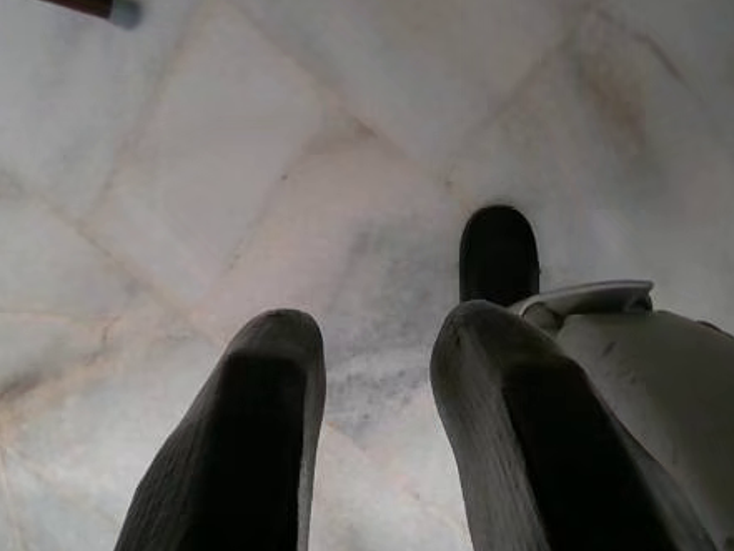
* **point 228,59 distance from lens (metres):** 0.650
* **point 218,257 observed depth (metres):** 0.670
* **point 72,275 depth value (metres):** 0.684
* **sensor-to-point 122,297 distance (metres):** 0.682
